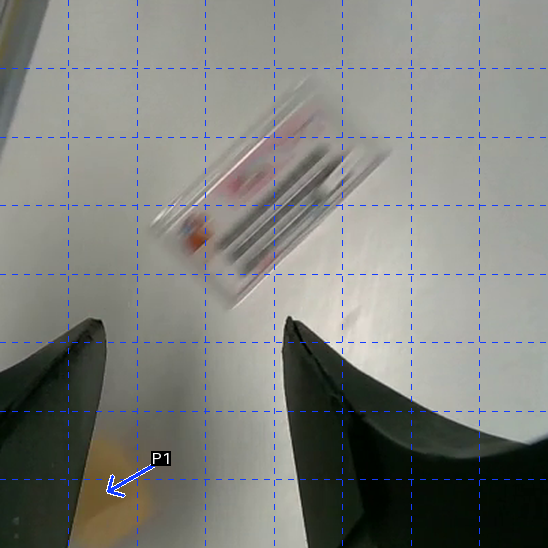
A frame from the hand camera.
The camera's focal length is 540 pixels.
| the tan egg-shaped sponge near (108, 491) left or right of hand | left |
